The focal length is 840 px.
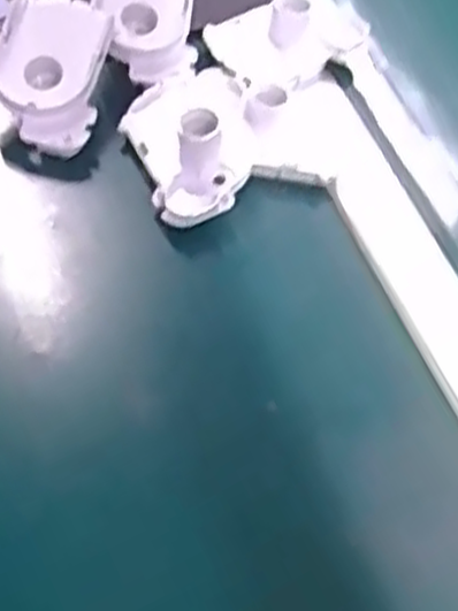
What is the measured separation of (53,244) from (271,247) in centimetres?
12.5

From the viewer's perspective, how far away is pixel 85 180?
52.5 cm

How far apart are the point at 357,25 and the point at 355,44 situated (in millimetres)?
11

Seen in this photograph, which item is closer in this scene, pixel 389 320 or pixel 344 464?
pixel 344 464

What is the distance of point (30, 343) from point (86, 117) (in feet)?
0.483

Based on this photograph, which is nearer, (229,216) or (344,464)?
(344,464)

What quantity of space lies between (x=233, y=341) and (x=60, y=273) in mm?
105

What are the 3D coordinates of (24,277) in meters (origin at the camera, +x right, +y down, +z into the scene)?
(-0.116, -0.016, 0.474)

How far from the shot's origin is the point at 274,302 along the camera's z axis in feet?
1.597

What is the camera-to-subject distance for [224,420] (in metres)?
0.454

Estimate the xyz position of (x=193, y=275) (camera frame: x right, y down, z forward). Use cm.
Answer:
(-2.1, -1.6, 48.9)

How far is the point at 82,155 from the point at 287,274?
0.144 meters

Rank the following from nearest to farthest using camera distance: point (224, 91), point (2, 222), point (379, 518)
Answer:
1. point (379, 518)
2. point (2, 222)
3. point (224, 91)

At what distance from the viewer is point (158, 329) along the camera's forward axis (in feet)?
1.546

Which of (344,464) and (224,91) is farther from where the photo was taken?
(224,91)

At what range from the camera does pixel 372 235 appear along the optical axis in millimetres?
528

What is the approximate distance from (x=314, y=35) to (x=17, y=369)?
303mm

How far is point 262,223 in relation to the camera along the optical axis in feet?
1.675

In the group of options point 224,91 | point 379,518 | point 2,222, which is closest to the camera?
point 379,518

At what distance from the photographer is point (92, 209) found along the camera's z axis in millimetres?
504

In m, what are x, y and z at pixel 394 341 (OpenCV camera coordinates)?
(0.091, 0.022, 0.492)

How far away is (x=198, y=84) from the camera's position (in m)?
0.555

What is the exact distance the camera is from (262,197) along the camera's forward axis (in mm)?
520
